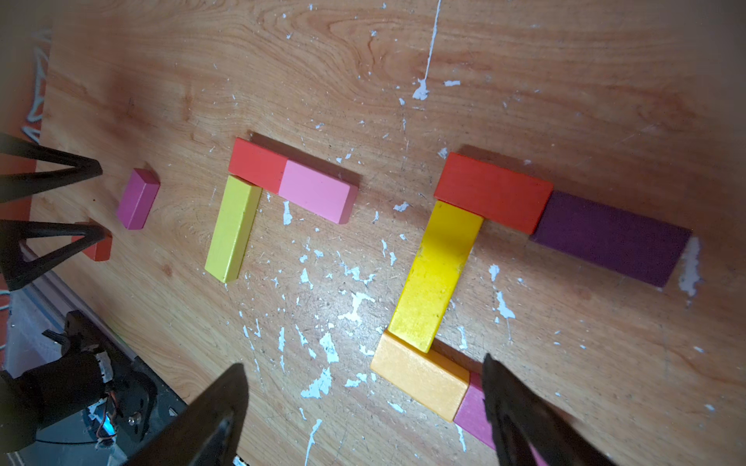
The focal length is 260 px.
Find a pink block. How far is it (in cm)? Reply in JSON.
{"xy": [309, 188], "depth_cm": 20.2}
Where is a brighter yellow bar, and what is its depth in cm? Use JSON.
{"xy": [452, 230], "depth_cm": 16.4}
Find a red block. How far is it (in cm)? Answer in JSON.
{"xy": [501, 195], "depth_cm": 15.3}
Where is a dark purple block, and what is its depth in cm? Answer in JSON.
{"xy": [635, 245], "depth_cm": 13.0}
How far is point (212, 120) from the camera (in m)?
0.262
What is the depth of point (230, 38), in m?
0.251
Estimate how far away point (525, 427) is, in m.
0.072
